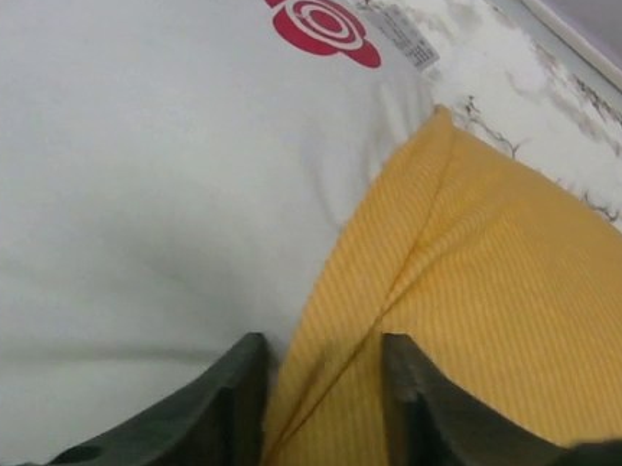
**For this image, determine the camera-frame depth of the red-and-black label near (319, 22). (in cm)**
19.0 cm.

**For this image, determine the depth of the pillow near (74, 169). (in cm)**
14.9 cm.

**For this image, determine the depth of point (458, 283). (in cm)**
15.9 cm.

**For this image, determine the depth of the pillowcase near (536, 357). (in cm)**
14.9 cm.

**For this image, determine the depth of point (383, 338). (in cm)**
13.9 cm.

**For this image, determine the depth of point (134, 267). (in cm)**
14.5 cm.

